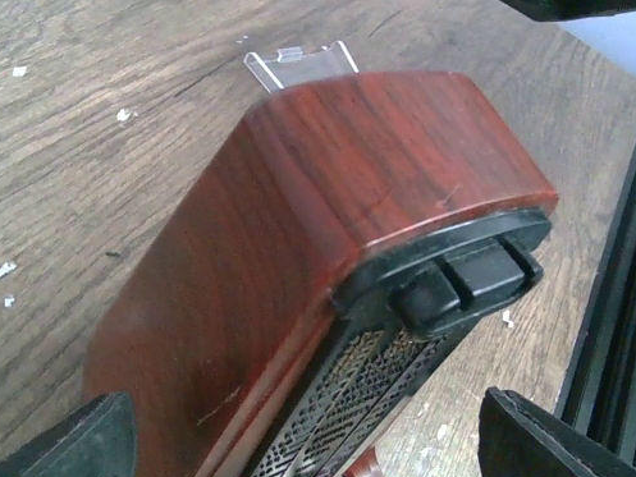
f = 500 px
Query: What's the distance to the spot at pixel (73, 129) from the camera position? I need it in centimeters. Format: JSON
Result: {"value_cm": 28.5}
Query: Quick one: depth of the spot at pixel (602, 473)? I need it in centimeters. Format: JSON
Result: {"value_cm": 6.2}
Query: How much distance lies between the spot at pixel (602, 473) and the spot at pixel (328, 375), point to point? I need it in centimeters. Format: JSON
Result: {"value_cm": 3.6}
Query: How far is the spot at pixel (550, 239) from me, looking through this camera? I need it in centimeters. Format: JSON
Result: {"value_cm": 36.6}
